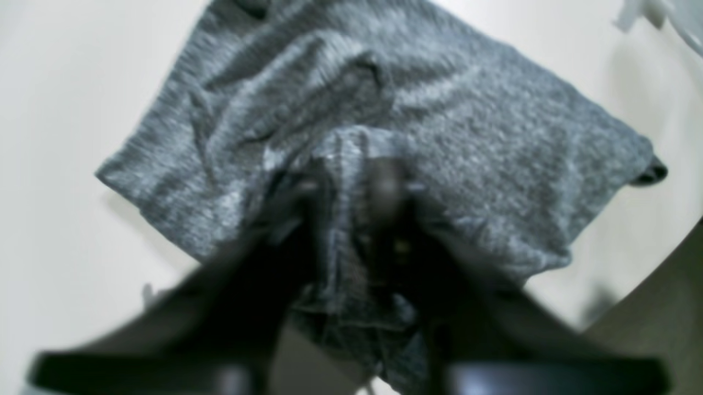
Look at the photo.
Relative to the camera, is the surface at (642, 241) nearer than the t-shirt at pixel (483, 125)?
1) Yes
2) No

2

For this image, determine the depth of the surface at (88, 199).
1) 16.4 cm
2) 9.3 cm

1

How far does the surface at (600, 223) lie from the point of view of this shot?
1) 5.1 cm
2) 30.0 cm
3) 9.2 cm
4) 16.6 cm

4

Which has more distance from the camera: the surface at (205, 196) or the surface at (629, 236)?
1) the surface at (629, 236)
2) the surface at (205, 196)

1

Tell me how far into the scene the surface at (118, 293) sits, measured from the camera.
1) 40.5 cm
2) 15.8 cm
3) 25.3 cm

2

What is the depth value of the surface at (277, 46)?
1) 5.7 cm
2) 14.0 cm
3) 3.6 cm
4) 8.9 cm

2

